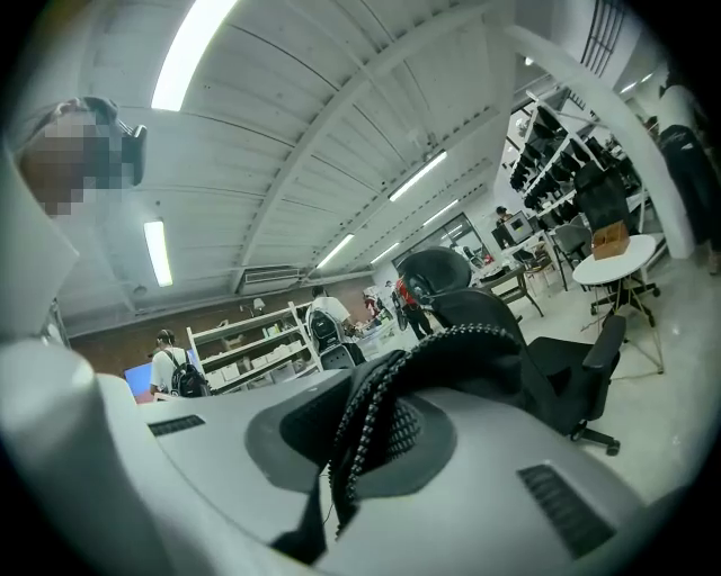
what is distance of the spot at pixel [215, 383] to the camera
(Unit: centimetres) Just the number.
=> 197.8
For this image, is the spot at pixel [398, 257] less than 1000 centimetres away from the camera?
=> yes
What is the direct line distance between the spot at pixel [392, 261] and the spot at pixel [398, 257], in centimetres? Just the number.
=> 27.6
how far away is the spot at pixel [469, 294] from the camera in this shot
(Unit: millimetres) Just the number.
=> 336
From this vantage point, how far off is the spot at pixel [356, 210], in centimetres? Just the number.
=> 333.2
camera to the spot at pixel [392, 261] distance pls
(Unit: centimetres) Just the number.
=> 575.1
